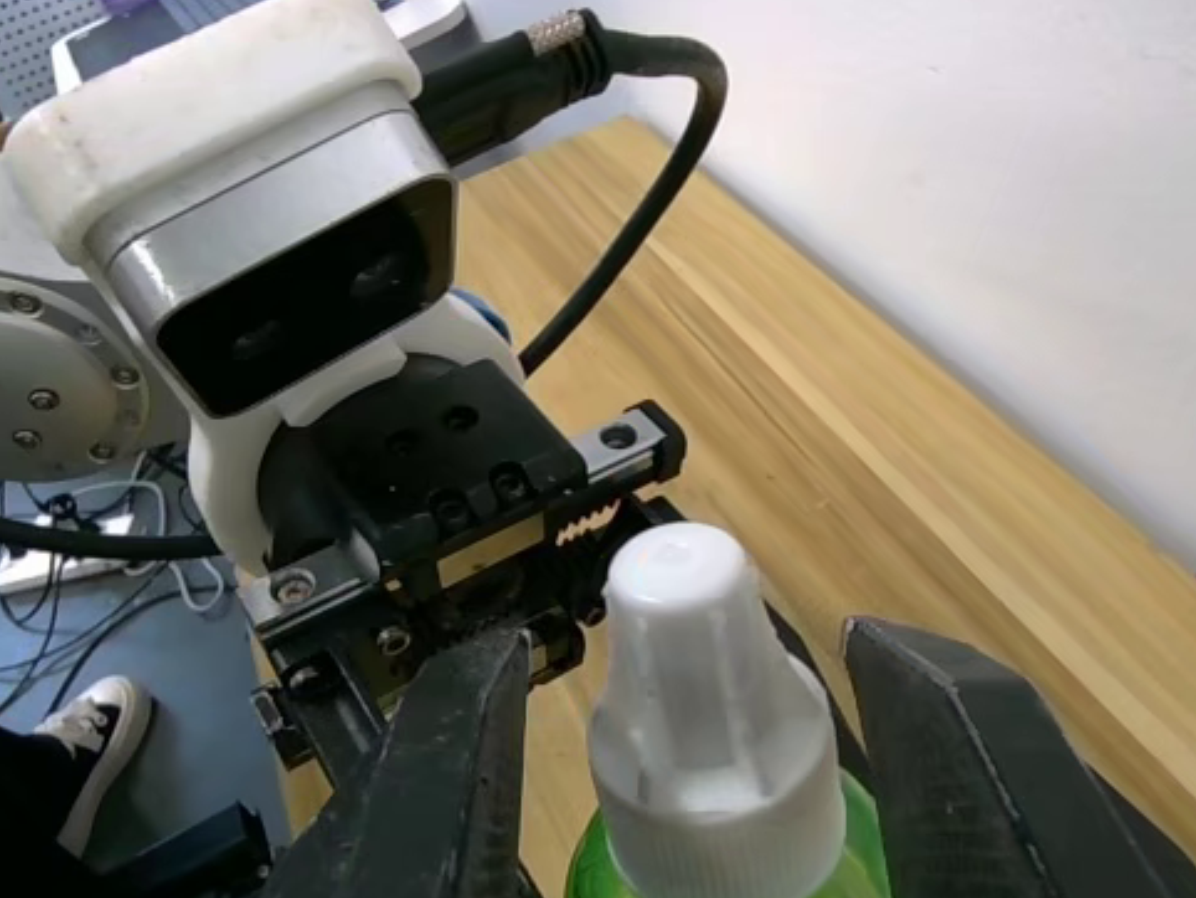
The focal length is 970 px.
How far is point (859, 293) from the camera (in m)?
0.437
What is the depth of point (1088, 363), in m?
0.318
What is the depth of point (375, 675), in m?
0.146
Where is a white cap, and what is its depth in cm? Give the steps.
Pixel: (715, 770)
Edges: (590, 747), (827, 704)
Apparent size = √((827 - 590)² + (747 - 704)²) = 241 px
Real size ≈ 2.5 cm
Distance = focal length × real size / apparent size = 970 × 2.5 / 241 = 10.1 cm
